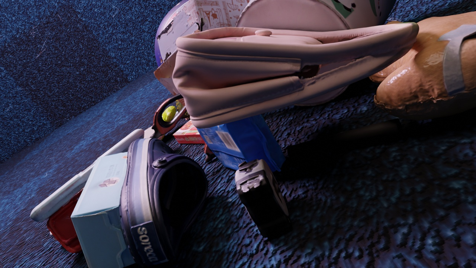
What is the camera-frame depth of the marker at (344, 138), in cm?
38.7
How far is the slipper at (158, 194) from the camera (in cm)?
43.2
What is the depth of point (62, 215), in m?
0.617
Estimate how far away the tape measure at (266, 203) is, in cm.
34.1
